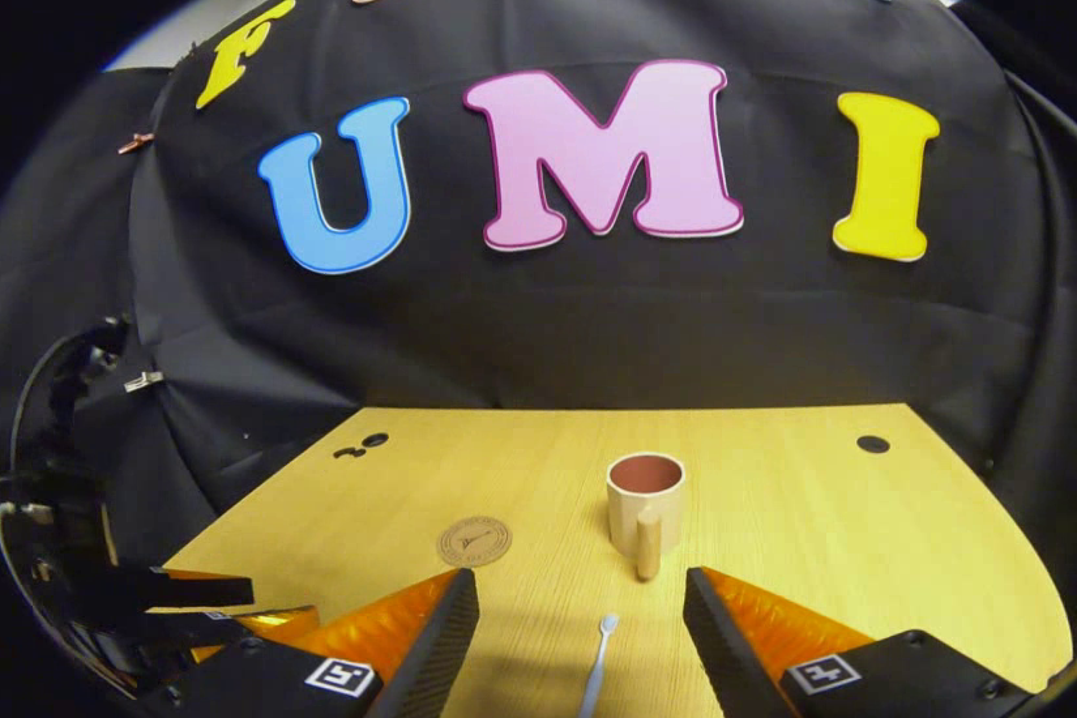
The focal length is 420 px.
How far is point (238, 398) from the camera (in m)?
0.714
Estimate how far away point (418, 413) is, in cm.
79.7
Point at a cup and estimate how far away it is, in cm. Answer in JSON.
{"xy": [642, 501], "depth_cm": 35.6}
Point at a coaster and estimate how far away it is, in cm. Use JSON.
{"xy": [475, 541], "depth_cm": 44.2}
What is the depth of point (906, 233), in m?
0.430
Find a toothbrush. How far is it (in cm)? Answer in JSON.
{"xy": [593, 688], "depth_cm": 24.7}
